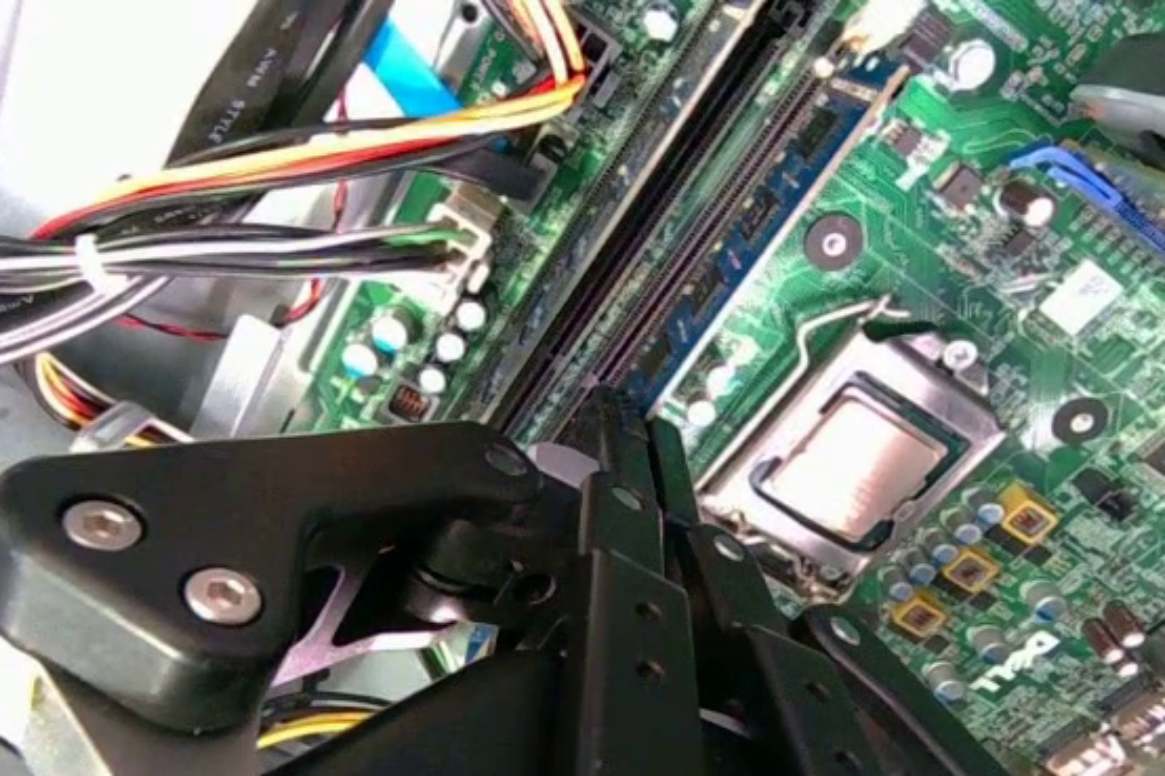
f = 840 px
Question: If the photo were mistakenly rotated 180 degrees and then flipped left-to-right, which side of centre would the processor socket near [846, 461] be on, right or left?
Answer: Right.

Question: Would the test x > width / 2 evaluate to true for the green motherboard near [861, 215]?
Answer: Yes.

